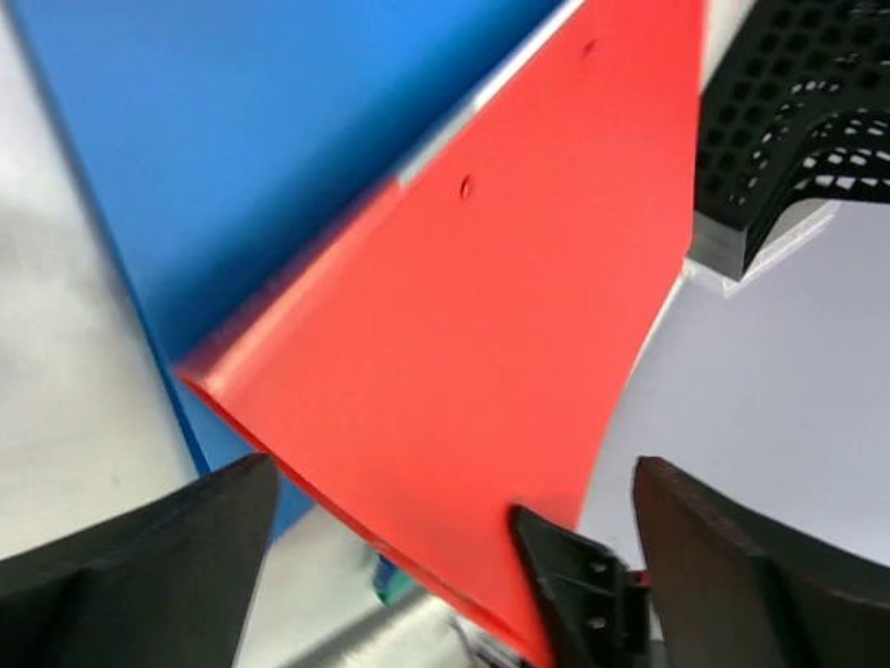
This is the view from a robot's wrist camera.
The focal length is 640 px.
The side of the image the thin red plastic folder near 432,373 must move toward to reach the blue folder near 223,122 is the left.
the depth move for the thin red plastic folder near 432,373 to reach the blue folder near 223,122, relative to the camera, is closer
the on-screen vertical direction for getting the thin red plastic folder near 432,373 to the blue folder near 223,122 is up
